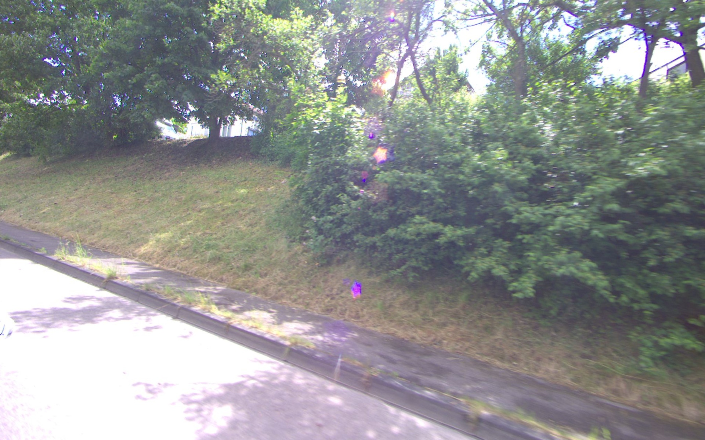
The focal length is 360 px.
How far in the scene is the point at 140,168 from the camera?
1732 centimetres

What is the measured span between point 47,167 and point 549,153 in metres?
28.3

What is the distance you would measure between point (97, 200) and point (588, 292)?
49.0ft

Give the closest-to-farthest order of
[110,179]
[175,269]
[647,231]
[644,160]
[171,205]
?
1. [644,160]
2. [647,231]
3. [175,269]
4. [171,205]
5. [110,179]

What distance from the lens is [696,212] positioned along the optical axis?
4122mm

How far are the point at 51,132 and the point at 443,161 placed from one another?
93.3 ft

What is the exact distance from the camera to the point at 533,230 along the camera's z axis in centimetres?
509

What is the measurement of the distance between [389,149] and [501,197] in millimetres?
2505

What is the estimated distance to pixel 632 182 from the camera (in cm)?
398

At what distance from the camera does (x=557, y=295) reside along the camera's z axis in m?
4.65

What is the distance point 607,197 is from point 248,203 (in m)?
8.68

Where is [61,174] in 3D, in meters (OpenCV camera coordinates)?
(-15.97, -2.90, 19.78)

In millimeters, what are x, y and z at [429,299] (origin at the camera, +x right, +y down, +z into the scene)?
(1132, 1015, 5447)

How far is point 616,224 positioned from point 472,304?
2045 millimetres

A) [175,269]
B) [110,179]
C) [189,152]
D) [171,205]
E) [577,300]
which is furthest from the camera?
[189,152]

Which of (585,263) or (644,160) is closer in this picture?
(644,160)

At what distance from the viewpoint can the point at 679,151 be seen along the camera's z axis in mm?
3862

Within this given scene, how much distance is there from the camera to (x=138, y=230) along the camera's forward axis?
961 cm

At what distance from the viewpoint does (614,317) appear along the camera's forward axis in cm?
458

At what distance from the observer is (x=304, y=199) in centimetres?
785

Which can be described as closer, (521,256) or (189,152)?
(521,256)

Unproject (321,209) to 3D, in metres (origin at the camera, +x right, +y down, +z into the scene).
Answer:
(-0.66, -0.40, 7.35)

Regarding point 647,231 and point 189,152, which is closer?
point 647,231
